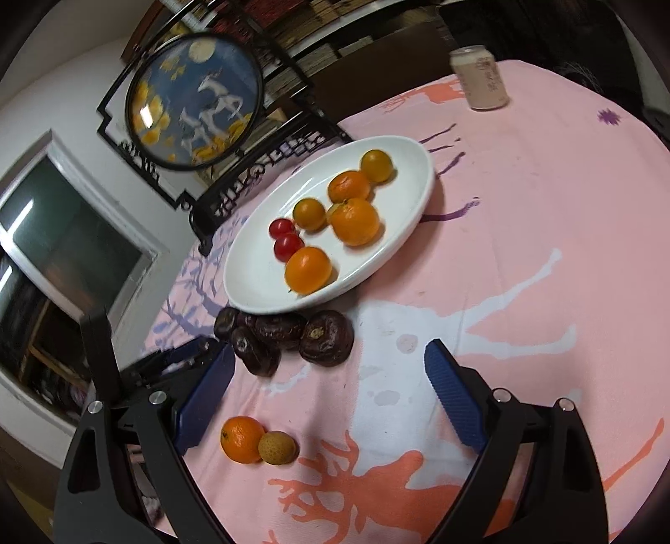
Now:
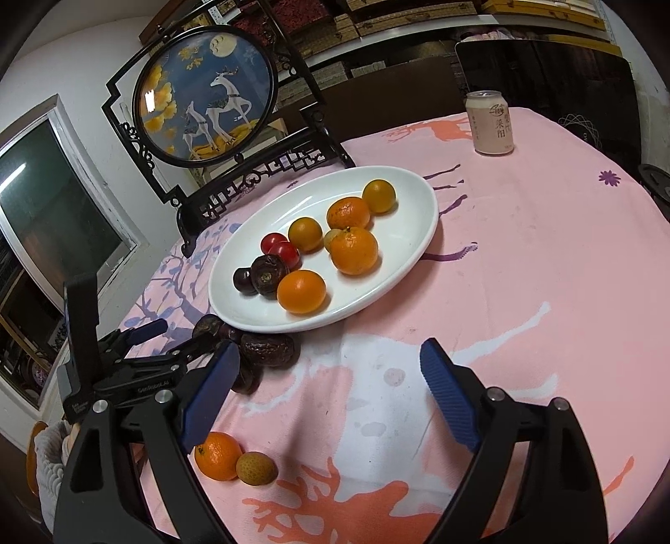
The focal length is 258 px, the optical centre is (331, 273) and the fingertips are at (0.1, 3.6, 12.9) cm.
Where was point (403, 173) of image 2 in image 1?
[396, 140]
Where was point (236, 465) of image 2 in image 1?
[258, 446]
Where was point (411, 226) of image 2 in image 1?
[410, 190]
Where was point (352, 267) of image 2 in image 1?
[355, 237]
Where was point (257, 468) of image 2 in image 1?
[276, 446]
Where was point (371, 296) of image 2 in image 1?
[373, 264]
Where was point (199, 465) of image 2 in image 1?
[225, 449]
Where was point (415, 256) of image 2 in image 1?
[413, 218]
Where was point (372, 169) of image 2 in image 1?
[366, 141]
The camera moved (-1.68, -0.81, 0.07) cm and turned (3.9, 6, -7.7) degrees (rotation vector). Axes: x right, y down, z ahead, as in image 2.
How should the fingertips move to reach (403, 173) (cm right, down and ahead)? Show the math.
Match in image 1: (396, 140)
Lens distortion: too large to triangulate
Depth ≈ 27.3 cm
Right of the camera ≈ 8.2 cm
Down from the camera ≈ -11.5 cm
From the fingertips = (right, down, depth) − fingertips = (8.2, -11.5, 27.3) − (0.1, 3.6, 12.9) = (8.1, -15.1, 14.4) cm
Would the fingertips close on that exact spot? no
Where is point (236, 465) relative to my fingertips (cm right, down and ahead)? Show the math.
Match in image 1: (258, 446)
Lens distortion: too large to triangulate
Depth ≈ 12.5 cm
Right of the camera ≈ -6.2 cm
Down from the camera ≈ 12.5 cm
From the fingertips = (right, down, depth) − fingertips = (-6.2, 12.5, 12.5) − (0.1, 3.6, 12.9) = (-6.3, 8.9, -0.4) cm
Would the fingertips close on that exact spot? no
